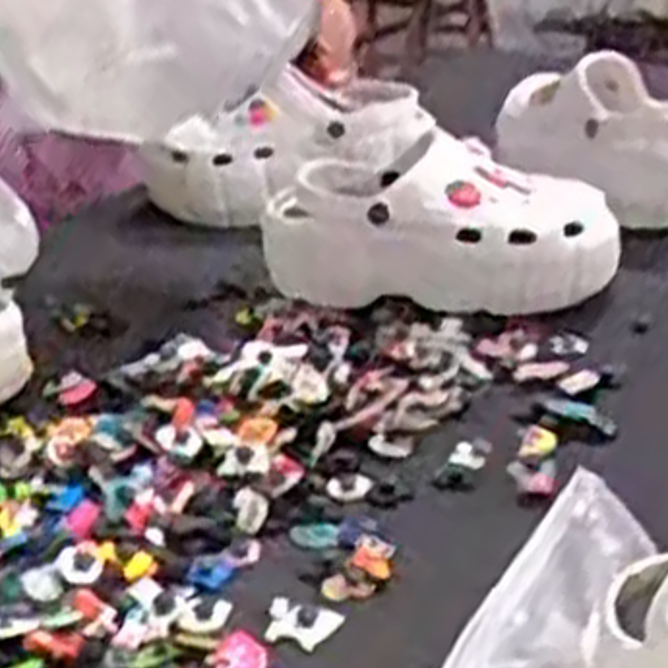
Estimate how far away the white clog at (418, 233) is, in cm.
110.0
